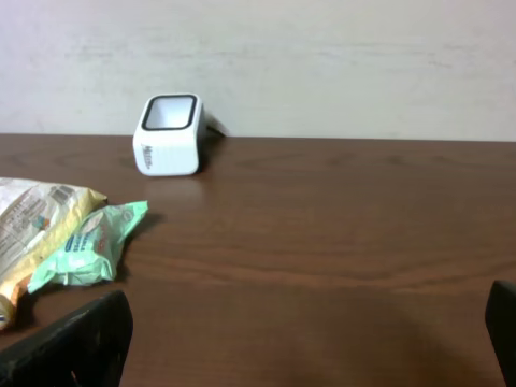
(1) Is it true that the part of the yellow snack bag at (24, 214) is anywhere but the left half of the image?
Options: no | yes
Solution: no
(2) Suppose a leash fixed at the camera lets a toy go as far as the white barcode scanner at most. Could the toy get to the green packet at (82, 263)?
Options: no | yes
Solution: yes
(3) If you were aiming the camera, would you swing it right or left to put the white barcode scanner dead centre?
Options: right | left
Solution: left
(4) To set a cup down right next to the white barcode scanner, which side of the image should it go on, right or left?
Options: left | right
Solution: left
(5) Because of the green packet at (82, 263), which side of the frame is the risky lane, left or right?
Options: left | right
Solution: left
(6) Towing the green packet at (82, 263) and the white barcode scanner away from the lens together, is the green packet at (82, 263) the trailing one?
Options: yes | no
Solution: yes
